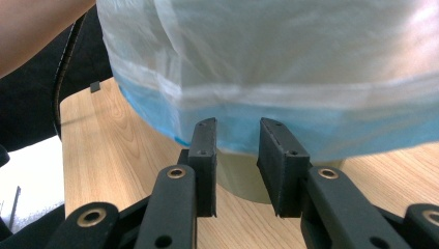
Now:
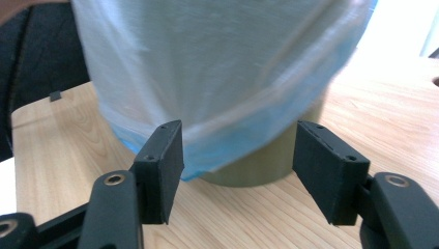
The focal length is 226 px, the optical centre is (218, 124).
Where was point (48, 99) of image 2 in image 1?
[88, 89]
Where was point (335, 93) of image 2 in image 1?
hidden
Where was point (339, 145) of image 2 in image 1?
on the gripper
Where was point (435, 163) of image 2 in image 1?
out of view
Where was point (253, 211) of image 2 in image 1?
[277, 234]
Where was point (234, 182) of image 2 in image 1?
[260, 200]
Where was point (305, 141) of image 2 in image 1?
on the gripper
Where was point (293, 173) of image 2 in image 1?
hidden
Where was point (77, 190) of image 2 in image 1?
[113, 190]
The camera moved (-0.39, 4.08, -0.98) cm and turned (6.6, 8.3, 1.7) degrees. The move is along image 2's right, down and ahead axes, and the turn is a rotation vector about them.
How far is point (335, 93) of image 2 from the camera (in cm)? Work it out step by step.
Same point in image 1: hidden, so can't triangulate
Depth ≈ 33.1 cm
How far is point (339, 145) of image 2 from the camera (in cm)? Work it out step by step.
Same point in image 1: it moves with the camera, so can't triangulate
Depth ≈ 7.9 cm
